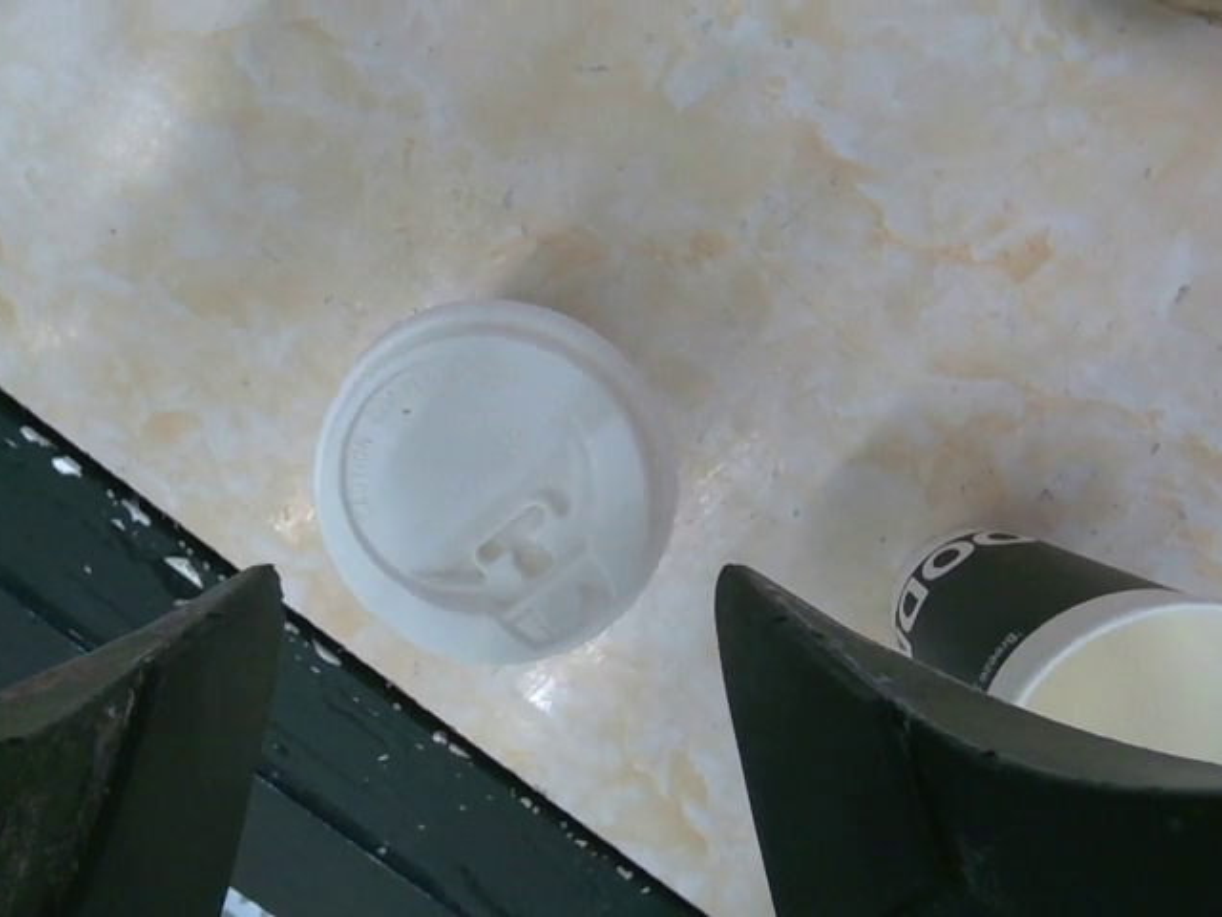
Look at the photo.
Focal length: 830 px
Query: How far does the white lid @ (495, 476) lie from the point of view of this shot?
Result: 0.192 m
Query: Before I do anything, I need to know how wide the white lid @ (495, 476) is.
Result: 0.084 m
